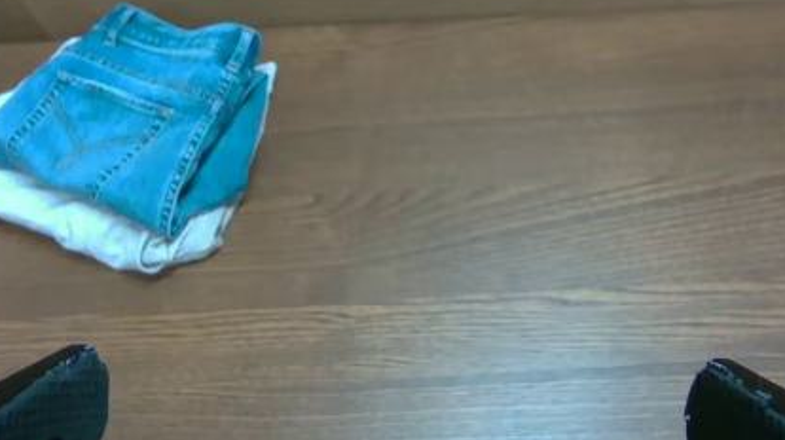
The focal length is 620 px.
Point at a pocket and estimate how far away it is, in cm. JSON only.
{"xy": [90, 126], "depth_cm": 60.5}
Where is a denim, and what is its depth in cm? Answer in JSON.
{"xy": [127, 124], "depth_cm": 60.5}
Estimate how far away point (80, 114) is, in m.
0.61
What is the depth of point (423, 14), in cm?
77.8
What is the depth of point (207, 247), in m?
0.59
